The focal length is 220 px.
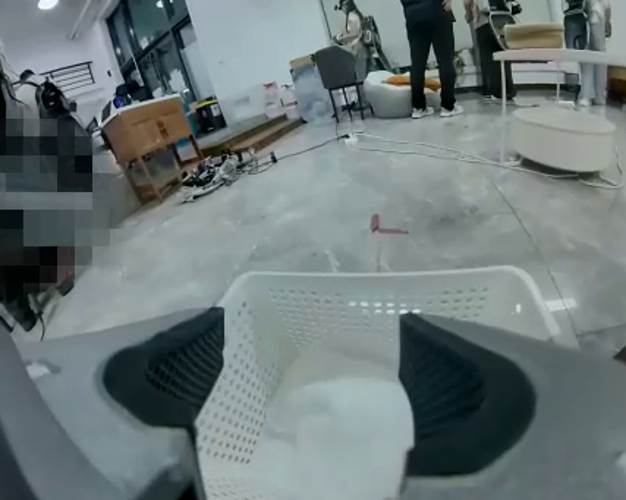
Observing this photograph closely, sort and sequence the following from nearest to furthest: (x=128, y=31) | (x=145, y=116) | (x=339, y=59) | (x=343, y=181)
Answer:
(x=343, y=181), (x=145, y=116), (x=339, y=59), (x=128, y=31)

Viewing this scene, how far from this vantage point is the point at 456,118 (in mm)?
1405

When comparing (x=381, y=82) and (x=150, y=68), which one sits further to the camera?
(x=150, y=68)

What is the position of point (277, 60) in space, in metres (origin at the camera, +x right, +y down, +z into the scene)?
(-0.558, -2.991, 2.725)

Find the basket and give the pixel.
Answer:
(374, 283)

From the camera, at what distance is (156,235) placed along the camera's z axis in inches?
40.83

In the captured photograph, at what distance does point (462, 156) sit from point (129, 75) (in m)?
7.729

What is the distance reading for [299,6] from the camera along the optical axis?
2.060 metres

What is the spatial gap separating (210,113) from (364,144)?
11.658 feet

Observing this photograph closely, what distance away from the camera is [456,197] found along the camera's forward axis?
2.122 ft

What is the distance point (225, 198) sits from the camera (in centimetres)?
118.1

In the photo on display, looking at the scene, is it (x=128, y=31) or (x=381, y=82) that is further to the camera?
(x=128, y=31)

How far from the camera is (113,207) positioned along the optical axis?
1415 millimetres

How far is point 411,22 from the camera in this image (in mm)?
1080

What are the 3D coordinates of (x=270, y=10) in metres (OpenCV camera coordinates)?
(-0.644, -3.617, 2.169)

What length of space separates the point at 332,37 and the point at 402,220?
11.662 feet

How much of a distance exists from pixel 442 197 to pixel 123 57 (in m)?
7.890

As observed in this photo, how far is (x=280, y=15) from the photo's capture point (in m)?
2.200
